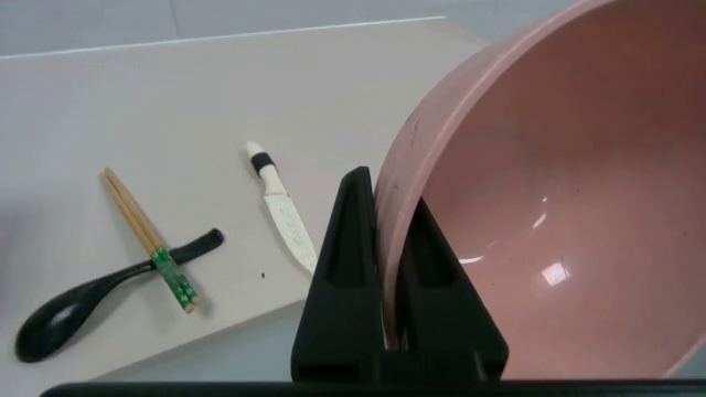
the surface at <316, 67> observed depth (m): 0.677
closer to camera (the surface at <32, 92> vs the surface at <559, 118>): surface at <559, 118>
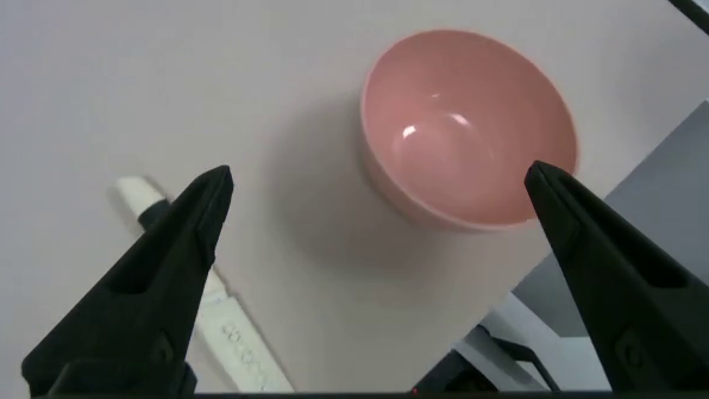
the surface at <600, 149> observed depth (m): 0.363
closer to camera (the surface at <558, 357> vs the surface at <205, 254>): surface at <205, 254>
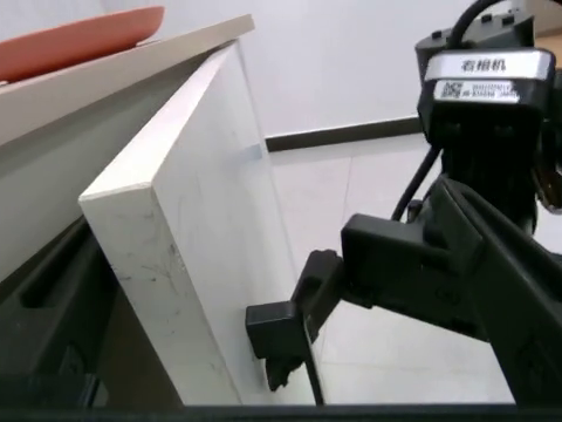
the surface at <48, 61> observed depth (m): 0.211
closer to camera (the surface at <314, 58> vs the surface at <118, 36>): surface at <118, 36>
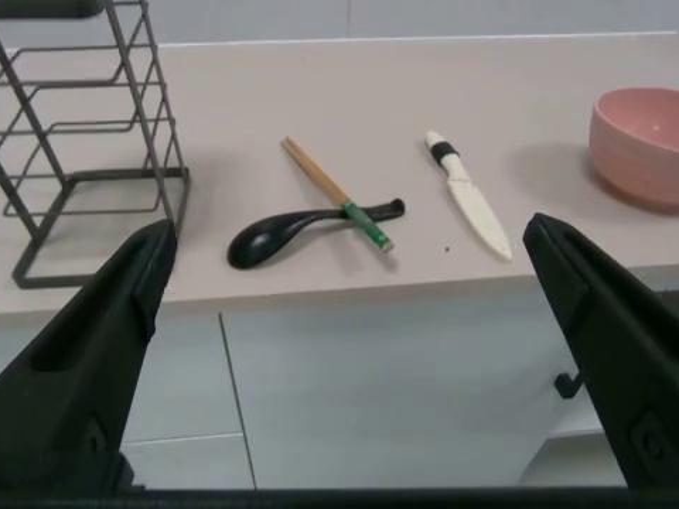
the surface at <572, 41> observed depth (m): 0.846
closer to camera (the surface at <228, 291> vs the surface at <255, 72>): surface at <228, 291>
